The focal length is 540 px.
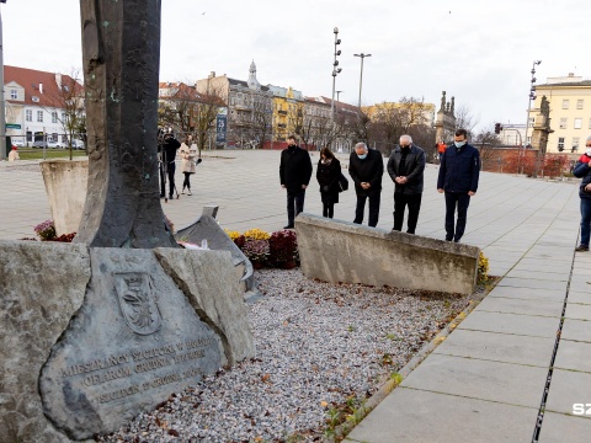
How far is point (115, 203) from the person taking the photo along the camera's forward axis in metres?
4.02

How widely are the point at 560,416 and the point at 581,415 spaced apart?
0.13m

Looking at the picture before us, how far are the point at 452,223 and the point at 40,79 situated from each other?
75.9 m

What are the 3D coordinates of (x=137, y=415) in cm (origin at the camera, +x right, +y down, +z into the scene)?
(-85, 104, 292)

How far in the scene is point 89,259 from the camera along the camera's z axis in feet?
9.70

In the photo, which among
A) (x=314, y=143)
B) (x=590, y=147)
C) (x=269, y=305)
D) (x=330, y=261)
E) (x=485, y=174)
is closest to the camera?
(x=269, y=305)

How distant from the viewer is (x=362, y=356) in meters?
4.21

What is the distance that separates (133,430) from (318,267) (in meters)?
4.29

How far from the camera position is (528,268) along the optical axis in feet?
24.6

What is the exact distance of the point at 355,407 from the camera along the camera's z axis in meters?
3.23

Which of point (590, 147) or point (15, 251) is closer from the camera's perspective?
point (15, 251)

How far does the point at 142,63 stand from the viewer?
160 inches

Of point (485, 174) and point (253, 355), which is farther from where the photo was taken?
point (485, 174)

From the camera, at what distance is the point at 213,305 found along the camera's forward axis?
12.0 ft

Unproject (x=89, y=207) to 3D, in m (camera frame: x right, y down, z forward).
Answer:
(-1.54, -0.11, 4.05)

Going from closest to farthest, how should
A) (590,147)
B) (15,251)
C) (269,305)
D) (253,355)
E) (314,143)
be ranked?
(15,251)
(253,355)
(269,305)
(590,147)
(314,143)

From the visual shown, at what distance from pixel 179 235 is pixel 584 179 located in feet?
21.0

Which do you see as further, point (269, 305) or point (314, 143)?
point (314, 143)

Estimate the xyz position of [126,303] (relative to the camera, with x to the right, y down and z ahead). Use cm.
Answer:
(-96, 46, 307)

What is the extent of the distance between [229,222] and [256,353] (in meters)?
8.31

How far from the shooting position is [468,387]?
3461 millimetres

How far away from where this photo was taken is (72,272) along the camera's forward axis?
111 inches

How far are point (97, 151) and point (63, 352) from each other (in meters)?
1.87
